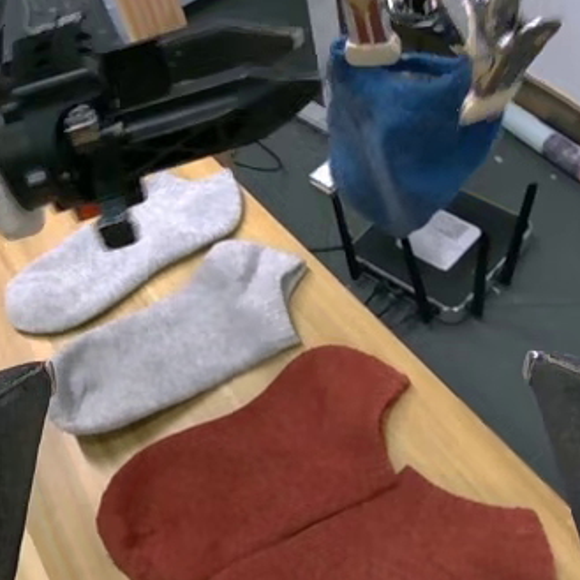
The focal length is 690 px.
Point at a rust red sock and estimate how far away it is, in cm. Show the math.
Position in the image: (242, 480)
Edge pixels: (108, 550), (406, 387)
Size in the image = √((406 − 108)² + (550 − 387)²) = 340 px
Real size ≈ 19.0 cm
Distance = focal length × real size ÷ size in the image = 690 × 19.0 ÷ 340 = 38.6 cm
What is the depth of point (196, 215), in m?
0.51
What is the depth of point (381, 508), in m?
0.37
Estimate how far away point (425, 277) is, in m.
1.13
